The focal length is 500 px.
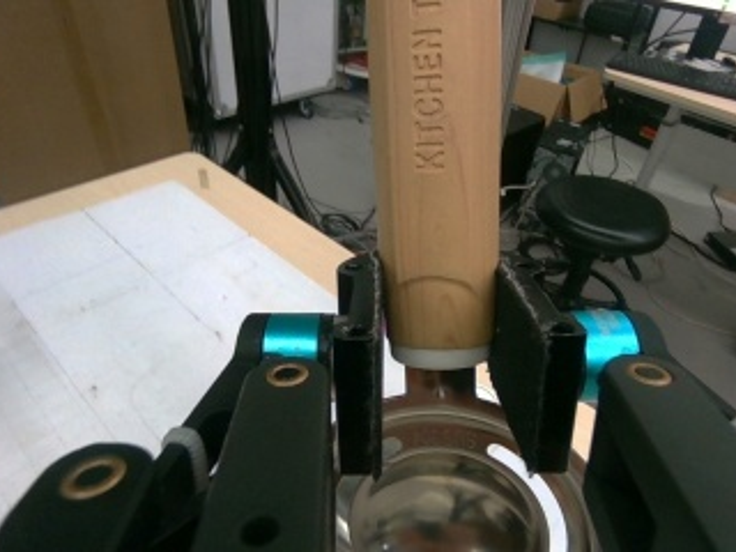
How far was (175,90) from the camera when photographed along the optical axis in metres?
1.973

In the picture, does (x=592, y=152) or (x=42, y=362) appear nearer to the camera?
(x=42, y=362)

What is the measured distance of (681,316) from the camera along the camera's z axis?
1.559 meters

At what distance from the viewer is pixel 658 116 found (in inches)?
98.18

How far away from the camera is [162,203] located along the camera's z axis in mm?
698

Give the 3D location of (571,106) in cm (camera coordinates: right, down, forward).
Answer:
(101.7, -84.3, 245.3)

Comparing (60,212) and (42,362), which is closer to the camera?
(42,362)

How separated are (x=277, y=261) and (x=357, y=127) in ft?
6.608

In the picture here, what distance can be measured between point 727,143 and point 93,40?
2288mm

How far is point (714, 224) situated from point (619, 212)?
121.8 centimetres

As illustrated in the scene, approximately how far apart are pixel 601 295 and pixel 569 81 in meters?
1.584

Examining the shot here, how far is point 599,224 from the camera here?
1.111 meters

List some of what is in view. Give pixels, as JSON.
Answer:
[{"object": "shiny metal bowl", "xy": [461, 493]}]

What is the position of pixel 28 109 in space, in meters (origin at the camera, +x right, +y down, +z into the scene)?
(-1.092, -0.537, 1.634)

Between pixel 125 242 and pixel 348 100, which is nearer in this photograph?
pixel 125 242

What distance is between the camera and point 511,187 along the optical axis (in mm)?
1702

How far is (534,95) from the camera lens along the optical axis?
244.3cm

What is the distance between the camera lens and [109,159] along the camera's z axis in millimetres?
1899
